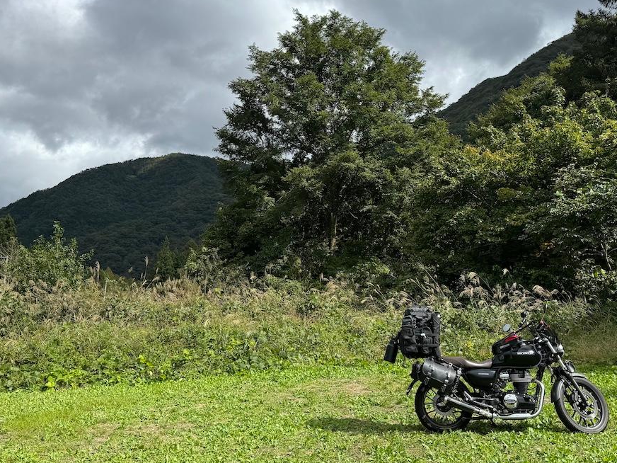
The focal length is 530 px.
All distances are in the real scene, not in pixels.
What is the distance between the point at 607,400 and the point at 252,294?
23.6 ft

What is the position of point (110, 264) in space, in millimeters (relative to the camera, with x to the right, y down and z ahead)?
(-25237, 4084, 69409)

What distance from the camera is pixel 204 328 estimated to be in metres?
9.68

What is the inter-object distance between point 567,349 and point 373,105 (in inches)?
621

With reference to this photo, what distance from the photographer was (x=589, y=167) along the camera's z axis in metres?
13.6

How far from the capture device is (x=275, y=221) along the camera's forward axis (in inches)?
915

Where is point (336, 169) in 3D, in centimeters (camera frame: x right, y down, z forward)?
(118, -260, 2185)

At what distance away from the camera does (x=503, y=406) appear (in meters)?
5.30

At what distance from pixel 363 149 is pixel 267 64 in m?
6.24

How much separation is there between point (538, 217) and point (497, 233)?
139 centimetres

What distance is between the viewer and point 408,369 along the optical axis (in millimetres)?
8516

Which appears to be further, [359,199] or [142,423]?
[359,199]

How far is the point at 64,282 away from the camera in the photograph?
11.2 m

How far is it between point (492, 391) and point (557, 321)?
605 centimetres

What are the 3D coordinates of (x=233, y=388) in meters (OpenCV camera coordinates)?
(-1.07, 2.25, 7.84)

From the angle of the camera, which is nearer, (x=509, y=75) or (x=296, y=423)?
(x=296, y=423)

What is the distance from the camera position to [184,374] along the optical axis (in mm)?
8699

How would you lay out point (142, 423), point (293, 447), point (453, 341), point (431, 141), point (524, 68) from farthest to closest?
point (524, 68), point (431, 141), point (453, 341), point (142, 423), point (293, 447)

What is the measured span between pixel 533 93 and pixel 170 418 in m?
34.6

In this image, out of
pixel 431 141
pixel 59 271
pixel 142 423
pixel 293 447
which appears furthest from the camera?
pixel 431 141

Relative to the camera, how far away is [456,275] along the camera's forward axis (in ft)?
53.4

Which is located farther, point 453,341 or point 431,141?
point 431,141

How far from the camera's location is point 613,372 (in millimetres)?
7827
